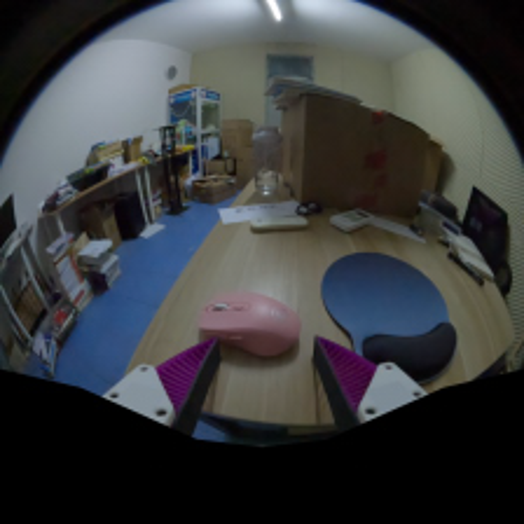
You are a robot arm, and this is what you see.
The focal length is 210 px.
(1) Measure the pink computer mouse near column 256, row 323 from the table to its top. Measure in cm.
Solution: Its top is 3.8 cm up.
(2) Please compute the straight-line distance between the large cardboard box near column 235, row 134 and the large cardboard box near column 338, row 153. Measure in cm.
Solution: I get 288.2 cm.
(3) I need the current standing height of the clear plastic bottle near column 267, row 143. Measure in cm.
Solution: Its top is 20.1 cm up.
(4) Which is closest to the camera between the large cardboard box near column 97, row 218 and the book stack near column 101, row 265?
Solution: That would be the book stack.
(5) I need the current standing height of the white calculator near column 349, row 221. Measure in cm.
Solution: It stands 2.0 cm high.
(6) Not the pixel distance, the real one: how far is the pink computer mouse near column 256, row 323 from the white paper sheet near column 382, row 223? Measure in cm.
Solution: I get 46.8 cm.
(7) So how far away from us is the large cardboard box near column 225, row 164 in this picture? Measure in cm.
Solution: 276.7 cm from the camera.
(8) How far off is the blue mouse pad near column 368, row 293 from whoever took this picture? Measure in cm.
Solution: Somewhere near 26.0 cm.
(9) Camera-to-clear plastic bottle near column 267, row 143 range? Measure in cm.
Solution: Somewhere near 52.3 cm.
